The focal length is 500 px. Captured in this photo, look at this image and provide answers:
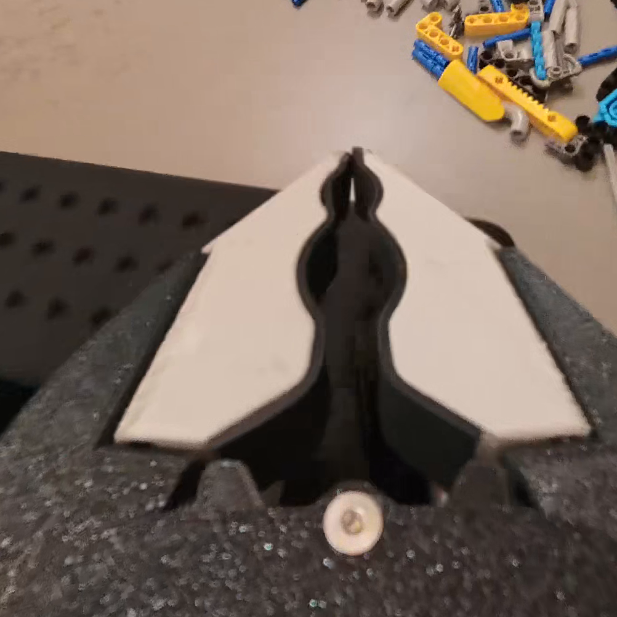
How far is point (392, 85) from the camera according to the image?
234mm

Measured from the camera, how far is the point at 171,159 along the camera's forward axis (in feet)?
0.832

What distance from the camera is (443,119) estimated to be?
0.727 feet

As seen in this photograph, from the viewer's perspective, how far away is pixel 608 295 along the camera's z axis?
0.185m

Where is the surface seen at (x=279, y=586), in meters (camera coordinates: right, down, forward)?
(-0.002, 0.025, 0.054)

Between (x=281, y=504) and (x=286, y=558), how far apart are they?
137 mm

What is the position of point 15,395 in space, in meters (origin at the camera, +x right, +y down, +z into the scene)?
(-0.117, 0.030, 0.229)

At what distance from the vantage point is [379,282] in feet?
0.619

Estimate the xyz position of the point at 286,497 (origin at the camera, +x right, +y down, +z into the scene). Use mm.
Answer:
(-5, 60, 187)

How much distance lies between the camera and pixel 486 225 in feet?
0.625

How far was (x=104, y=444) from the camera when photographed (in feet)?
0.233

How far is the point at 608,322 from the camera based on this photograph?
183 millimetres

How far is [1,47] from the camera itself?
31.0 centimetres
